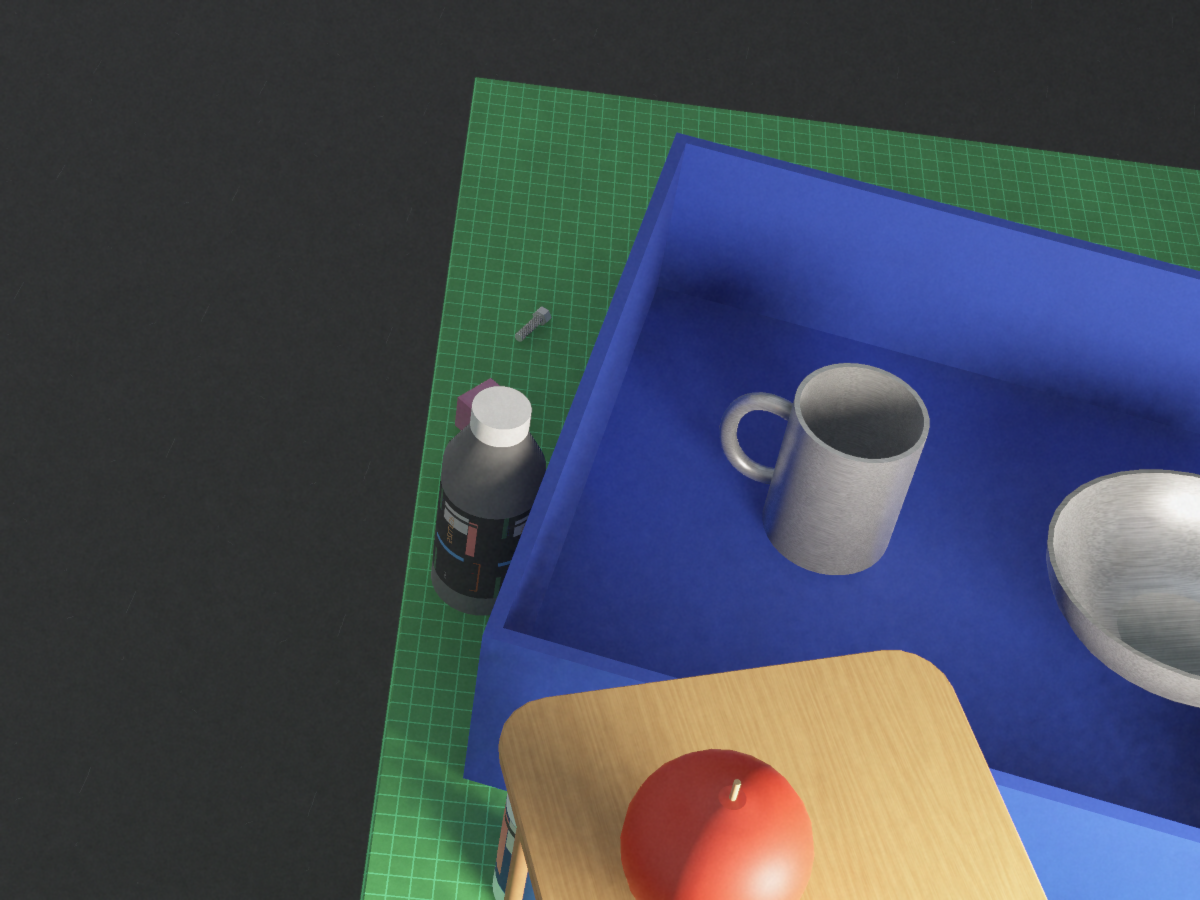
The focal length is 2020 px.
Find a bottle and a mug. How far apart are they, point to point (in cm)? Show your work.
Bottle: at (485, 500), depth ≈ 102.6 cm
Mug: at (824, 484), depth ≈ 109.3 cm
Difference across the image ≈ 18.0 cm
Depth difference = 109.3 − 102.6 = 6.7 cm
Distance = √(difference across the image² + depth difference²) = √(18.0² + 6.7²) = 19.2 cm
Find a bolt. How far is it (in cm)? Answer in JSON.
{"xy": [533, 323], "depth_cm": 124.5}
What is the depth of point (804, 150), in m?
1.41
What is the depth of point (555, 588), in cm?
111.1
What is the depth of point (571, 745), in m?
0.81
